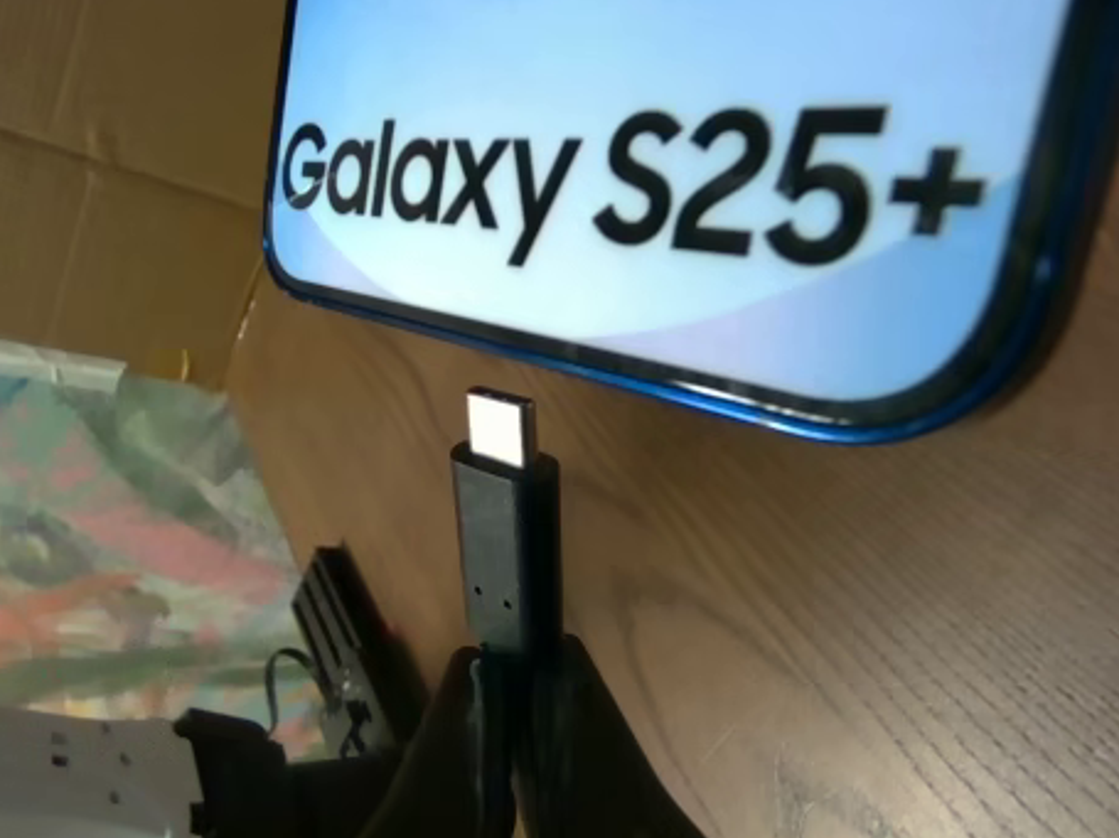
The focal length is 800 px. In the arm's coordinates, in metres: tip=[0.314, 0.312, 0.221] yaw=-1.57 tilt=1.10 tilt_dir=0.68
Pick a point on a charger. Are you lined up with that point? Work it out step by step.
Charger: at (510, 529)
Going straight down, the gripper lands at: (1099, 702)
Error right in the picture ≈ 0.011 m (measured in the arm's xy plane; from this camera angle, the point appears left of the landing spot)
Error up in the picture ≈ 0.019 m
Picture right, in the arm's axes = (cos(yaw), sin(yaw)) = (cos(-1.57), sin(-1.57)) = (0.001, -1.000)
Picture up, in the arm's axes = (-sin(yaw), cos(yaw)) = (1.000, 0.001)
Move = error right * picture right + error up * picture up = 0.011 * (0.001, -1.000) + 0.019 * (1.000, 0.001) = (0.019, -0.011) m
Goal = tip + move = (0.314, 0.312) + (0.019, -0.011) = (0.333, 0.301) m
Distance to move = sqrt(0.019^2 + (-0.011)^2) = 0.022 m
Lined up (within 0.02 m)? 0.022 >= 0.02, so no
